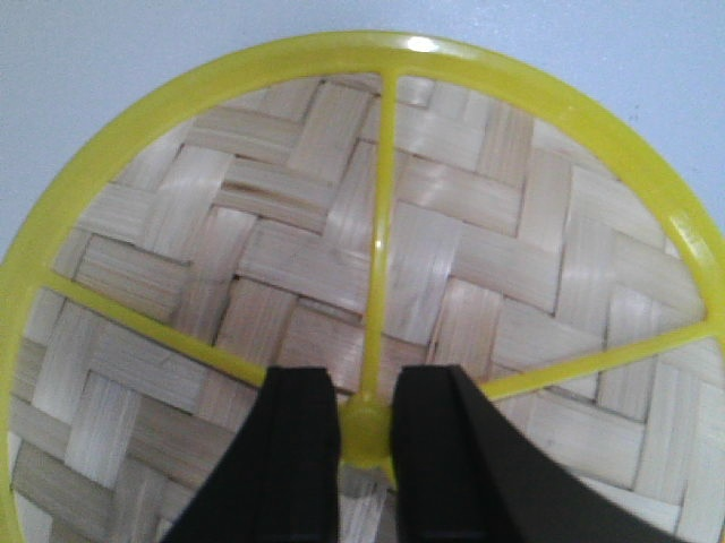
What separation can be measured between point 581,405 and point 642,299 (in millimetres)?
34

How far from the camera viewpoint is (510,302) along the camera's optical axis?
0.473 feet

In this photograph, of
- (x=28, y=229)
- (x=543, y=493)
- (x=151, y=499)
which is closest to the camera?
(x=543, y=493)

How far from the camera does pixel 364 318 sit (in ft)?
0.45

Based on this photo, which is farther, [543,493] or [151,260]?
[151,260]

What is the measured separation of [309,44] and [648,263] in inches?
4.47

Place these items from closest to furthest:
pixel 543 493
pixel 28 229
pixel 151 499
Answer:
pixel 543 493
pixel 151 499
pixel 28 229

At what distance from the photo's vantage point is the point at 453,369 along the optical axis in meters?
0.11

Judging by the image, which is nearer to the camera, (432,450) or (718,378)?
(432,450)

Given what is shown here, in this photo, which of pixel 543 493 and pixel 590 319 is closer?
pixel 543 493

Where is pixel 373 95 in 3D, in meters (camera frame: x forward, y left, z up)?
(0.159, -0.004, 0.046)

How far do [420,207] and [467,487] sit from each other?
0.257 ft

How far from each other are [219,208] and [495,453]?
9.6cm

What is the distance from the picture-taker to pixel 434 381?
0.11 m

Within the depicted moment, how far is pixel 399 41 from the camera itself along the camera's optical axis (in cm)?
16.3

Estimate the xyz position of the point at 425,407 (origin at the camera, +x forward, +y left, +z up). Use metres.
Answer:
(0.104, -0.012, -0.028)

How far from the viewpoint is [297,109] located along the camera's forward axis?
0.525 ft

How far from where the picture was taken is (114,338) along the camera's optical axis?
5.56 inches

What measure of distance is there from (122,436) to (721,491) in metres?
0.15

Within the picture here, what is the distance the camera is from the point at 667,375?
14.3 centimetres

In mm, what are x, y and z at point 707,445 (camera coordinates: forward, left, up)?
(139, -86, -46)

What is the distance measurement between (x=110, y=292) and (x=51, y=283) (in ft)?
0.06

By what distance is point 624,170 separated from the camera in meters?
0.16
